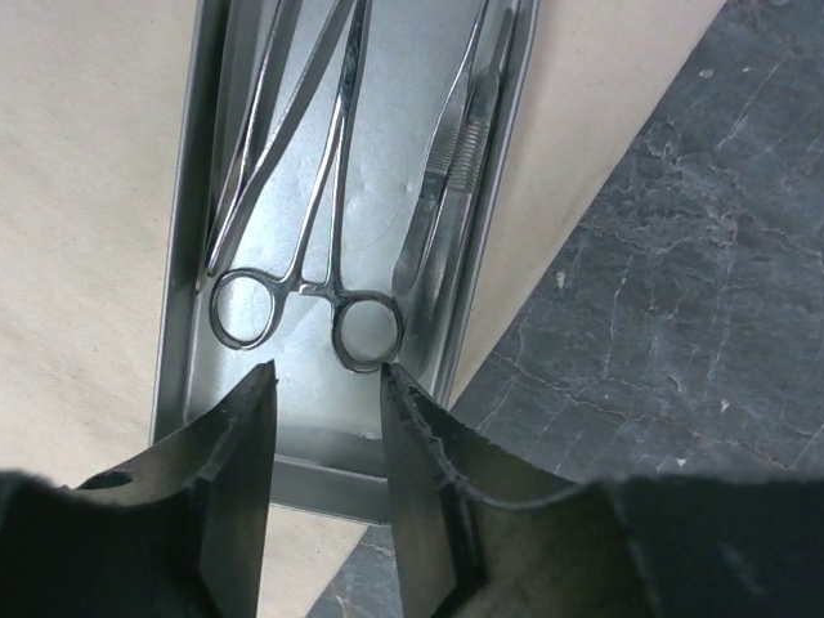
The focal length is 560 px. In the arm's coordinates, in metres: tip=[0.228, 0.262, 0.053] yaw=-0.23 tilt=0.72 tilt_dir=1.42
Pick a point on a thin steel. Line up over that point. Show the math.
Thin steel: pixel (285, 283)
Going straight down, the gripper lands at: (337, 339)
Error right in the picture ≈ -0.018 m
Error up in the picture ≈ 0.018 m
Picture right, in the arm's axes = (cos(yaw), sin(yaw)) = (cos(-0.23), sin(-0.23)) = (0.974, -0.228)
Picture up, in the arm's axes = (-sin(yaw), cos(yaw)) = (0.228, 0.974)
Move = error right × picture right + error up × picture up = -0.018 × (0.974, -0.228) + 0.018 × (0.228, 0.974) = (-0.013, 0.022) m
New position = tip + move = (0.228, 0.262) + (-0.013, 0.022) = (0.215, 0.284) m
Distance to move = √((-0.013)² + 0.022²) = 0.026 m
Lined up already (within 0.02 m)? 0.026 ≥ 0.02, so no
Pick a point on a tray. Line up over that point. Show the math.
Tray: pixel (330, 460)
Going straight down, the gripper lands at: (337, 339)
Error right in the picture ≈ -0.003 m
Error up in the picture ≈ -0.044 m
Picture right, in the arm's axes = (cos(yaw), sin(yaw)) = (cos(-0.23), sin(-0.23)) = (0.974, -0.228)
Picture up, in the arm's axes = (-sin(yaw), cos(yaw)) = (0.228, 0.974)
Move = error right × picture right + error up × picture up = -0.003 × (0.974, -0.228) + (-0.044) × (0.228, 0.974) = (-0.013, -0.042) m
New position = tip + move = (0.228, 0.262) + (-0.013, -0.042) = (0.215, 0.220) m
Distance to move = √((-0.013)² + (-0.042)²) = 0.044 m
Lined up already (within 0.02 m)? 0.044 ≥ 0.02, so no
